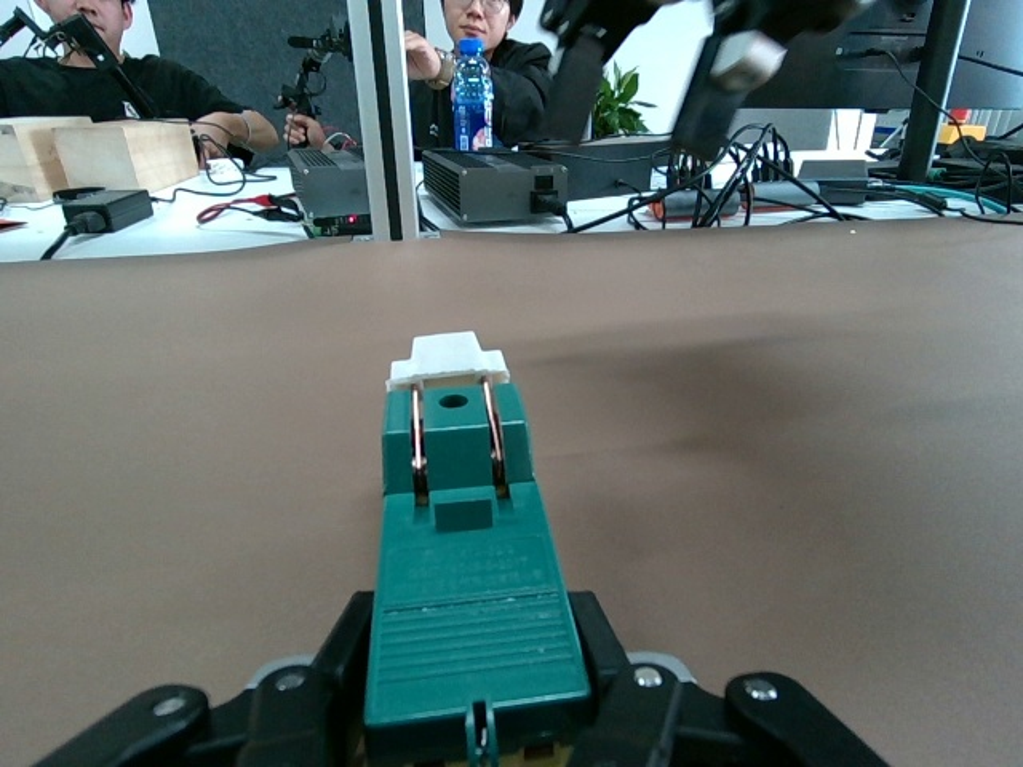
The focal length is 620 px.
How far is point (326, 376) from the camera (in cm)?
30.6
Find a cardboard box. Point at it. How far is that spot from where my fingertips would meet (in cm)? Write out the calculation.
Where the fingertips would meet: pixel (477, 624), depth ≈ 16.4 cm
Cardboard box: pixel (130, 152), depth ≈ 84.9 cm
Forward = object depth - fingertip depth = 84.9 - 16.4 = 68.5 cm
Right of the fingertips ≈ -52.4 cm
Down from the fingertips ≈ -39.1 cm
Straight-line distance = √(forward² + right² + down²) = √(68.5² + (-52.4)² + (-39.1)²) = 94.7 cm
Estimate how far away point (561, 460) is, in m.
0.235
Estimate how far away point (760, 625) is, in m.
0.163
